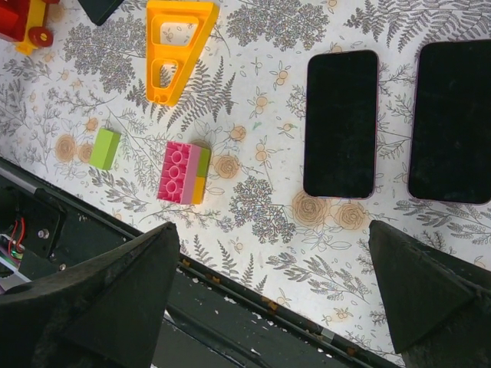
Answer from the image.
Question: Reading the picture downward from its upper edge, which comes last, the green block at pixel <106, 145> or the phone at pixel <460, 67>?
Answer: the green block

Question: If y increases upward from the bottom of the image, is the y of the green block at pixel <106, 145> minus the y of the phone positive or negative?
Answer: negative

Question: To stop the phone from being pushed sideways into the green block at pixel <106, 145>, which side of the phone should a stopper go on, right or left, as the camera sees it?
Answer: left

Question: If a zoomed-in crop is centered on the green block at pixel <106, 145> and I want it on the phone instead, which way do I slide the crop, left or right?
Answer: right

